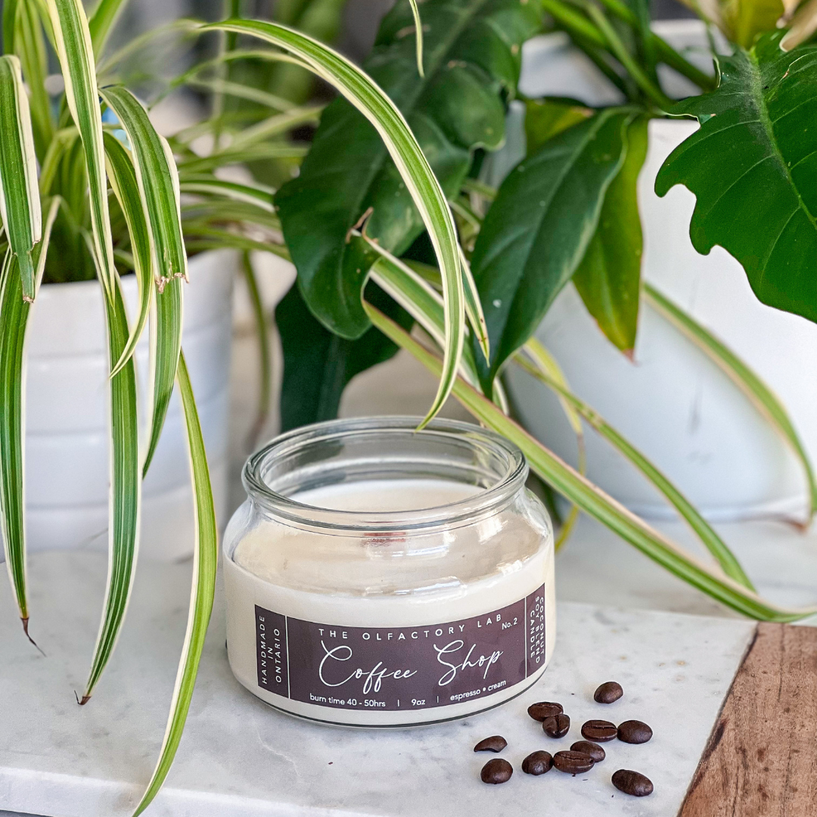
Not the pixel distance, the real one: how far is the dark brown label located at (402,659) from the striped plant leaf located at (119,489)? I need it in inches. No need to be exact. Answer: Approx. 4 in
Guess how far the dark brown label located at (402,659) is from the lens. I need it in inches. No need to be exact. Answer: Approx. 18 in
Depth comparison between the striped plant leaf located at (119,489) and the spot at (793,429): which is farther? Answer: The spot at (793,429)
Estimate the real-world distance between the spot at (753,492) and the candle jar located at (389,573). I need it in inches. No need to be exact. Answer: Approx. 9 in
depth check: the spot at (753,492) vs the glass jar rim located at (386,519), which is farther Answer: The spot at (753,492)
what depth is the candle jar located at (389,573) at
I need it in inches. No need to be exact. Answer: Approx. 18 in
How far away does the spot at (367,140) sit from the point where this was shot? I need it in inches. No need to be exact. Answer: Approx. 21 in
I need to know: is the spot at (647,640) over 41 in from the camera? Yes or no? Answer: No
